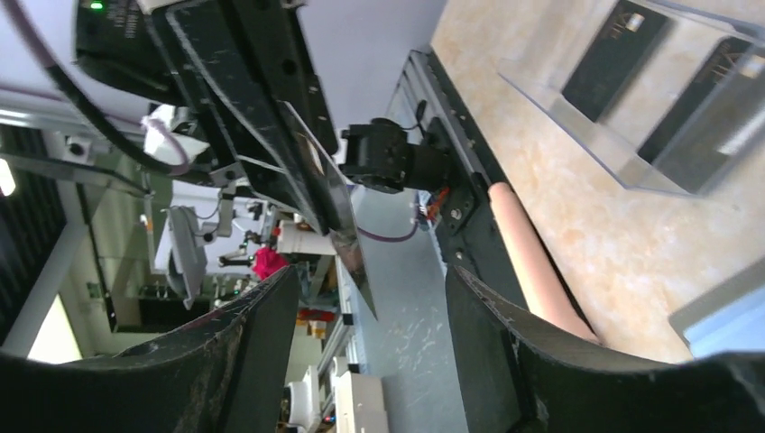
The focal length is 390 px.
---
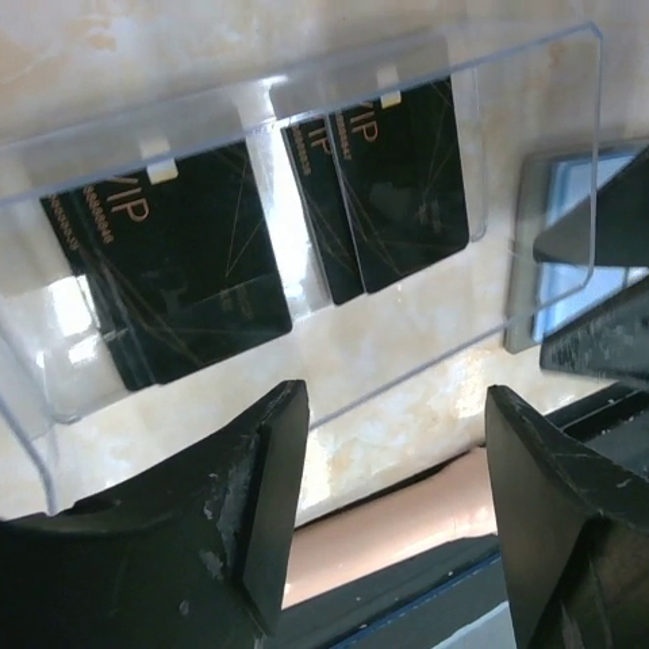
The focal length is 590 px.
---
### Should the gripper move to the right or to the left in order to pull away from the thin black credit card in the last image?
right

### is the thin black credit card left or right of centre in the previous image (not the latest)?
right

